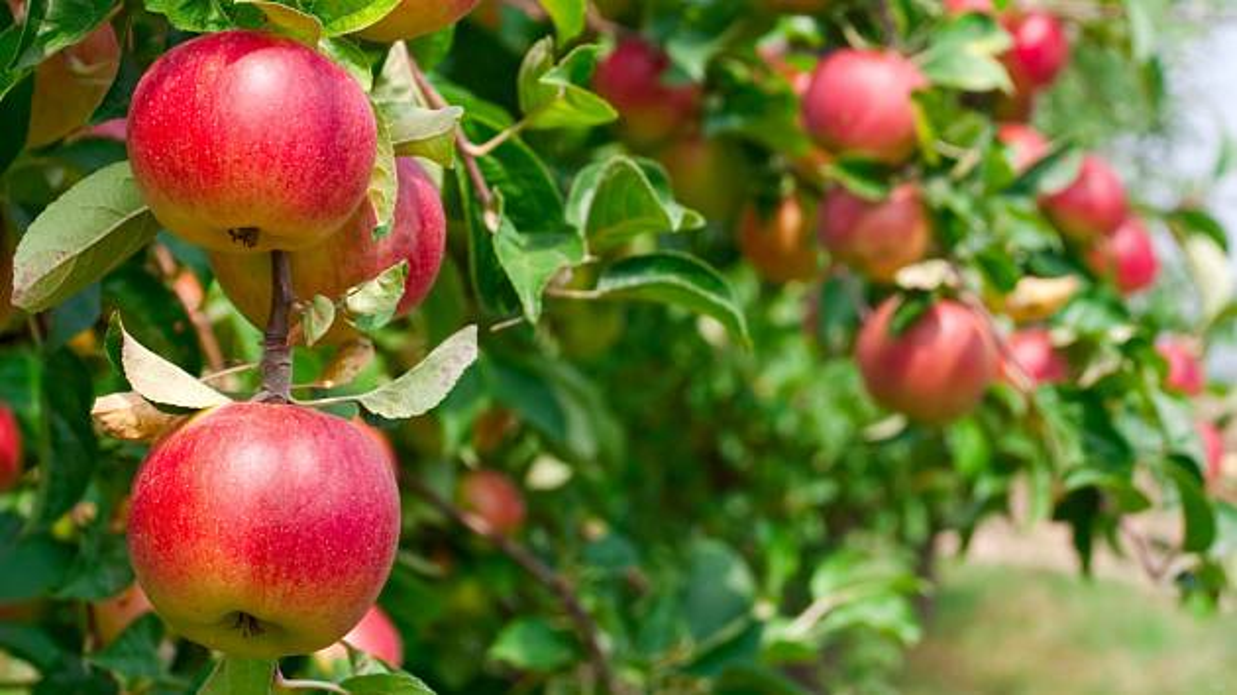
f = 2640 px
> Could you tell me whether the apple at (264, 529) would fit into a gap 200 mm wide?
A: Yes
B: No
A
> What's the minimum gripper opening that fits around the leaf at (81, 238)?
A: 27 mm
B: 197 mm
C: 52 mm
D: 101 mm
A
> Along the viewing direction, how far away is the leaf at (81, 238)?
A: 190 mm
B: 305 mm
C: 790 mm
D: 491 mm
C
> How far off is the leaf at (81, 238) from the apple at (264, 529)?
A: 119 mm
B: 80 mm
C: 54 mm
A
